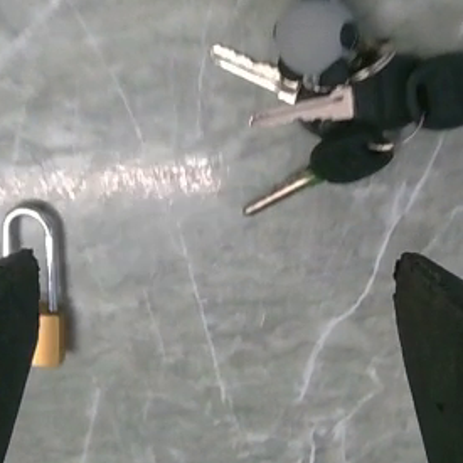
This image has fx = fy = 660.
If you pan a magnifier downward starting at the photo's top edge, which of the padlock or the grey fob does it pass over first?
The grey fob
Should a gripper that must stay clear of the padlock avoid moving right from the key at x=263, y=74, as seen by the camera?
No
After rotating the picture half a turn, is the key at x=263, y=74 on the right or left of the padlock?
Left
